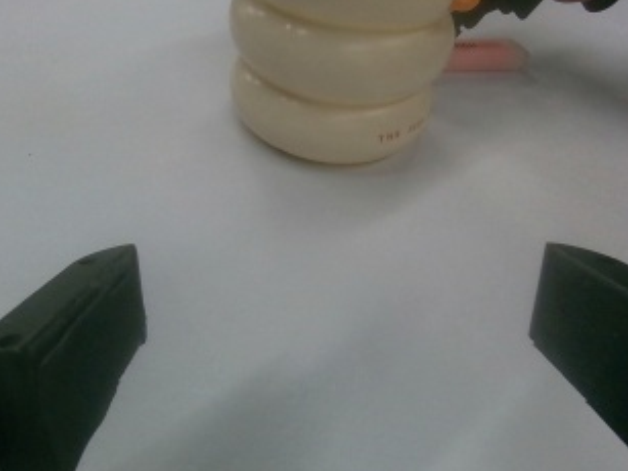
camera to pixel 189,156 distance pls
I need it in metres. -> 0.208 metres
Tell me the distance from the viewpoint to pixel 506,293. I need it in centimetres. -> 17.8 centimetres
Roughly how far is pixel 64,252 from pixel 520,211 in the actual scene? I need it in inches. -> 7.8 inches
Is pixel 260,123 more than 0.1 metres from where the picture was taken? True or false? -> true
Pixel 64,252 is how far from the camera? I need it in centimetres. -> 16.3 centimetres
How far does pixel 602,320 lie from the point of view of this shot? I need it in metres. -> 0.078 metres
